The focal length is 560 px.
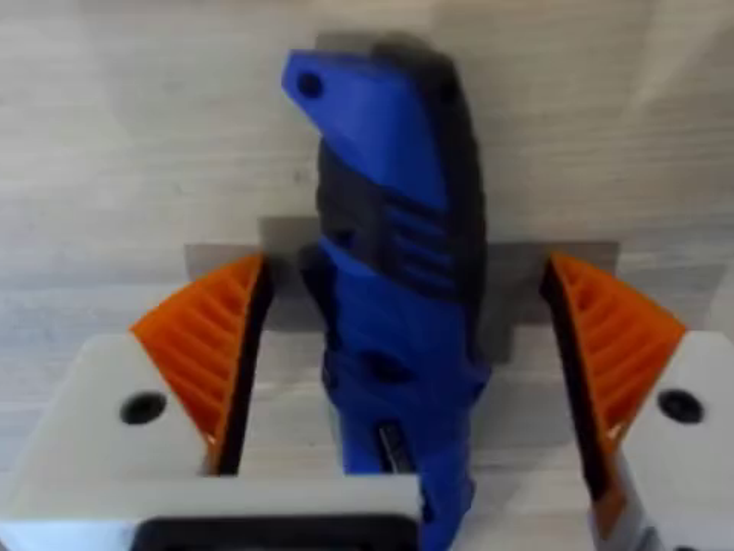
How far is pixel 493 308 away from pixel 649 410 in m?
0.09

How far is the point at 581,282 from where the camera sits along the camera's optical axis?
0.544ft

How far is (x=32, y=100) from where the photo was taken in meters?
0.17

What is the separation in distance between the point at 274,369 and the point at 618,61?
0.512 feet

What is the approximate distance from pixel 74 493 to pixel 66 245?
11.7 cm

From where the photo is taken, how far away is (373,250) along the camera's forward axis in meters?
0.15

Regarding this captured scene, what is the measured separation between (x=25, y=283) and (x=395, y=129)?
5.87 inches

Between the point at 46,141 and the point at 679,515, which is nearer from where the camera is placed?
the point at 679,515

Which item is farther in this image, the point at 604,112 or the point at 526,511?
the point at 526,511

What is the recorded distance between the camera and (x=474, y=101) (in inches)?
6.24

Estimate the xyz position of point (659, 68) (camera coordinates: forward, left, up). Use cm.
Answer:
(15.0, -8.1, 5.8)

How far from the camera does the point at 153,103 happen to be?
0.17 metres

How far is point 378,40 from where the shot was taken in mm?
152

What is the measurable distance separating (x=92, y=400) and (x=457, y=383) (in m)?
0.10

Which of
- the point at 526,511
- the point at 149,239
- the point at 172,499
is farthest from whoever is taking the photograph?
the point at 526,511

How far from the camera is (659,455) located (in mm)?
104

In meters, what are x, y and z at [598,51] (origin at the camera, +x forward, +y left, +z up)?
(0.149, -0.064, 0.062)

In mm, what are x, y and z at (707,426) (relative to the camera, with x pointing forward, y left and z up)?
(109, -68, -30)

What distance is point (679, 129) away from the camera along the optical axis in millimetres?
158

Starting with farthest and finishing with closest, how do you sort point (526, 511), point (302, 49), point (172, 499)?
point (526, 511), point (302, 49), point (172, 499)

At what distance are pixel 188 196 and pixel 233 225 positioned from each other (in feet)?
0.05

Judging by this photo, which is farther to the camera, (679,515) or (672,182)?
(672,182)

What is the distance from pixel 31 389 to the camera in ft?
0.75
